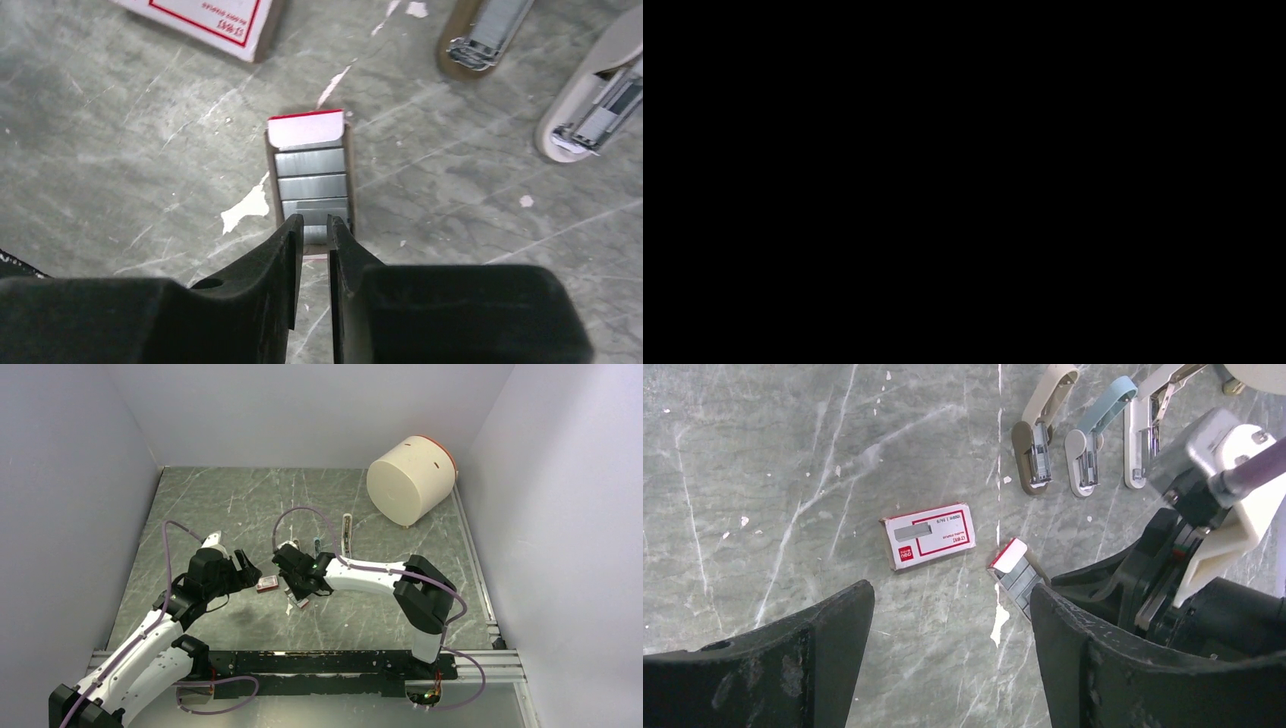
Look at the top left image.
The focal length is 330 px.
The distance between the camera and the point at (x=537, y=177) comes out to seventeen centimetres.
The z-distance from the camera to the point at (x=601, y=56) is fourteen centimetres.
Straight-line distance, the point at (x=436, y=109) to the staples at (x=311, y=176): seven centimetres.
